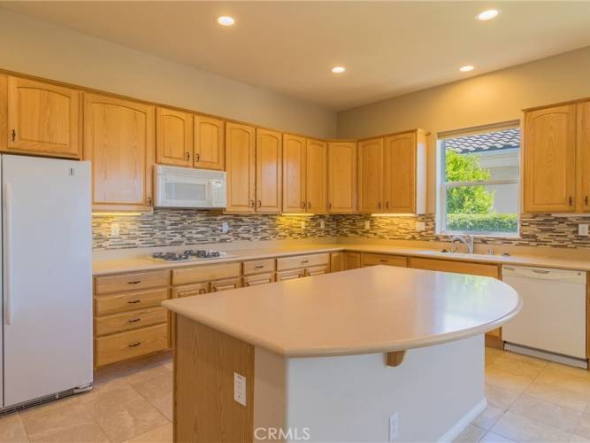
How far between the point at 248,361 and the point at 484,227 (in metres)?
3.69

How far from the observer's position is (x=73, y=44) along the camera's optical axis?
115 inches

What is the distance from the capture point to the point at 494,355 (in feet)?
10.9

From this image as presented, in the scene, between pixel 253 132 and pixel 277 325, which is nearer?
pixel 277 325

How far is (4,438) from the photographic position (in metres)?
1.95

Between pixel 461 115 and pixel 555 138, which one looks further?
pixel 461 115

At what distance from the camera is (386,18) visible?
281 centimetres

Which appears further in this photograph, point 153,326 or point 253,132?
point 253,132

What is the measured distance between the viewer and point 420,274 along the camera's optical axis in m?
2.53

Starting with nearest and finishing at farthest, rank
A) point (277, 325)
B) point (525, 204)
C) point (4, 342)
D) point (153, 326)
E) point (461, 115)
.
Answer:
point (277, 325) < point (4, 342) < point (153, 326) < point (525, 204) < point (461, 115)

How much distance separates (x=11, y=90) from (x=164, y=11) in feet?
3.98

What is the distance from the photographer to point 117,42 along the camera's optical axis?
3.15 metres

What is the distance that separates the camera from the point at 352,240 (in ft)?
17.3

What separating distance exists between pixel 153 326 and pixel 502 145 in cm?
400

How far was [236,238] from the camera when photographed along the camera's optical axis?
13.8 ft

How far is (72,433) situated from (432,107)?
4.63m

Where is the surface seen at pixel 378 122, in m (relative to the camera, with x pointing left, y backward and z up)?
(-1.12, -4.93, 1.34)

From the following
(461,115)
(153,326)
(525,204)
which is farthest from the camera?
(461,115)

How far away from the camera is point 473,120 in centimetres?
412

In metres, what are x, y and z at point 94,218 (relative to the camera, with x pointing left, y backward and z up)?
(1.78, -3.07, 0.03)

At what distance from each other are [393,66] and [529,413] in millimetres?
3175

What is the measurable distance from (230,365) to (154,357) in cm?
199

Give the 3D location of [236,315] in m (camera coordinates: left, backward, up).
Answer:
(0.24, -1.43, -0.38)
